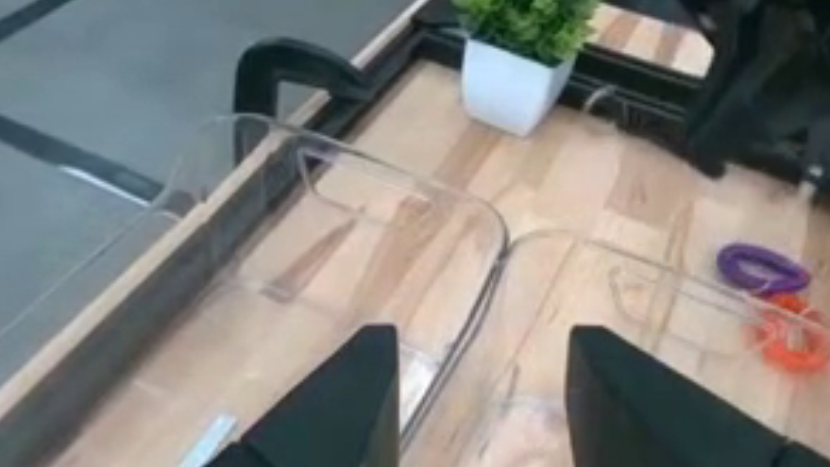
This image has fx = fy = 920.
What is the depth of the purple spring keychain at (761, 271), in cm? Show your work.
Physical size: about 5.7 cm
Edge pixels: (716, 256), (805, 286)
Size in pixels = sqrt((805 - 716)^2 + (286 - 256)^2) = 94 px
Distance from the camera = focal length * physical size / size in pixels = 920 * 5.7 / 94 = 55.8 cm
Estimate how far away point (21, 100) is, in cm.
211.2
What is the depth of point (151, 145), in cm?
203.8
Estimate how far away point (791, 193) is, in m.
0.659
